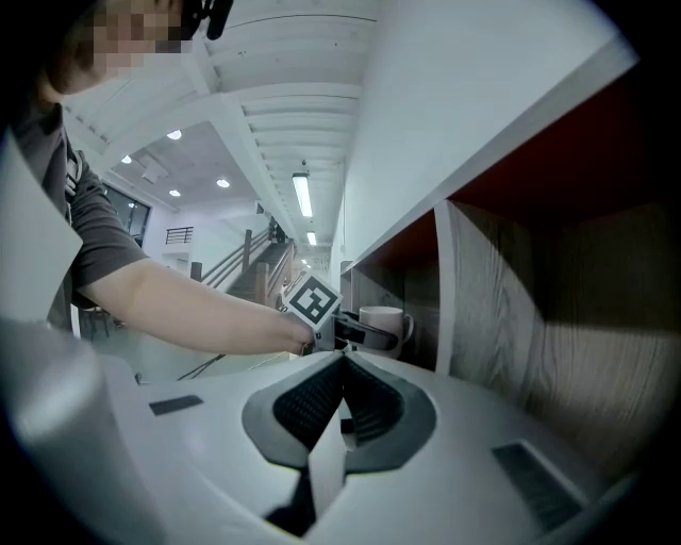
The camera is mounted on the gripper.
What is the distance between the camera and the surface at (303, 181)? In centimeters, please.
182.6 cm or so.
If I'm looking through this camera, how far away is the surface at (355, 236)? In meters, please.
Approximately 1.137 m.
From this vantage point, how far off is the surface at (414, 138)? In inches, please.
About 13.0 in from the camera.
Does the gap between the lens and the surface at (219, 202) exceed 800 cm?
nope
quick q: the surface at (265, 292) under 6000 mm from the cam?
yep
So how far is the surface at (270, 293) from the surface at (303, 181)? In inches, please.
Roughly 92.7 in.
